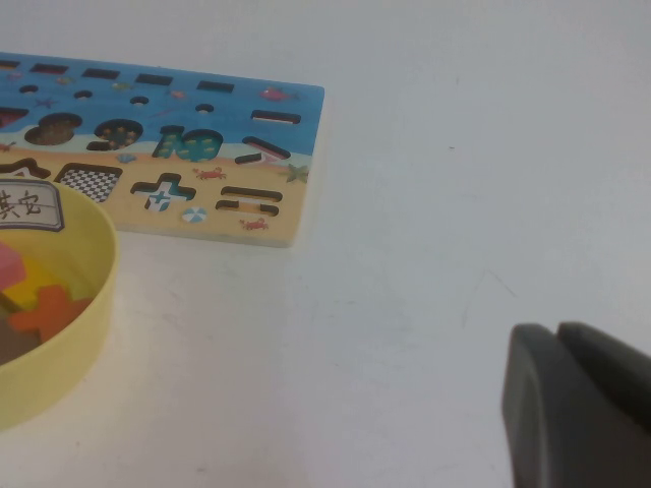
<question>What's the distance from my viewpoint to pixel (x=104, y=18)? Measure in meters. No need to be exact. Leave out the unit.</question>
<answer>0.56</answer>
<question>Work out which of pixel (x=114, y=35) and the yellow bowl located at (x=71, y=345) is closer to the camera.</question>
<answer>yellow bowl located at (x=71, y=345)</answer>
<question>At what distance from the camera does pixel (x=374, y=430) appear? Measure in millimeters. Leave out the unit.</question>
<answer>252</answer>
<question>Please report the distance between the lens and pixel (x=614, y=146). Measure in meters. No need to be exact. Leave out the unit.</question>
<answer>0.42</answer>
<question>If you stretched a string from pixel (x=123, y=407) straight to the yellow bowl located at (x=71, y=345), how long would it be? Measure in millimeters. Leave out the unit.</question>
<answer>36</answer>
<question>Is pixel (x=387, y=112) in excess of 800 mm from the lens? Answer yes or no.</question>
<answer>no</answer>
